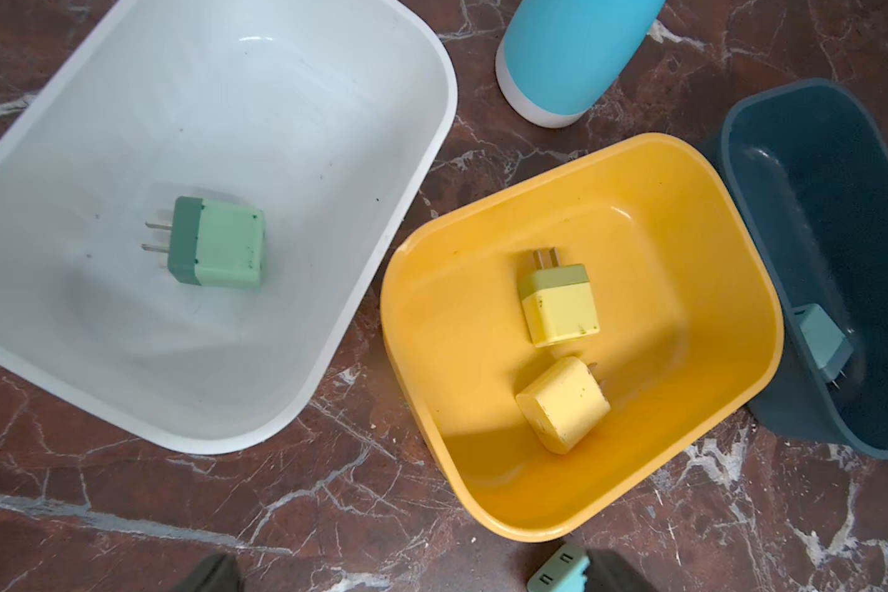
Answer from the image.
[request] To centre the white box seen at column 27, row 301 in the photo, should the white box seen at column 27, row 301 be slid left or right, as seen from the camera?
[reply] right
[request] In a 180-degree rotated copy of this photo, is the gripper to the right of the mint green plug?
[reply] no
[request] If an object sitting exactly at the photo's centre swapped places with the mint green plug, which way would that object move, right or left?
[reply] left
